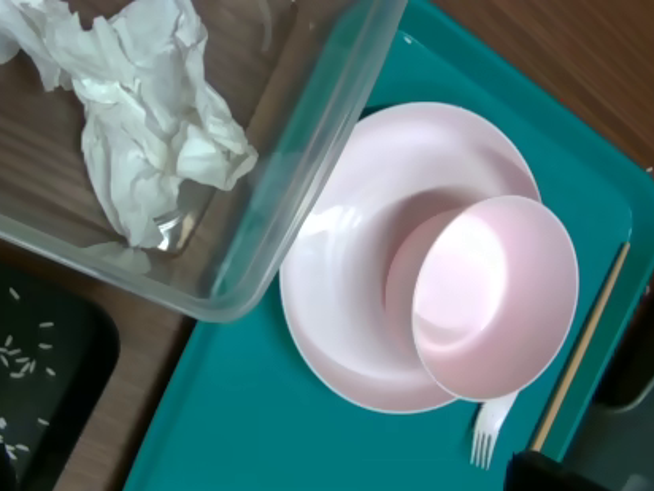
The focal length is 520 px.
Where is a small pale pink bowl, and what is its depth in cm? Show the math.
Position in the image: (483, 307)
Edges: (397, 330), (576, 270)
Apparent size = √((576 - 397)² + (330 - 270)²) = 189 px
Actual size ≈ 11.5 cm
Depth = focal length · actual size / apparent size = 520 · 11.5 / 189 = 31.6 cm
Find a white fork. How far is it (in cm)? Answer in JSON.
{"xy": [486, 429], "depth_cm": 36.5}
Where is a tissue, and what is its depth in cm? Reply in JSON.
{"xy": [165, 137], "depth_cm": 25.8}
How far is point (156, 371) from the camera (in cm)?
29.1
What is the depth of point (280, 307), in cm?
30.8
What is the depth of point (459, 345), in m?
0.344
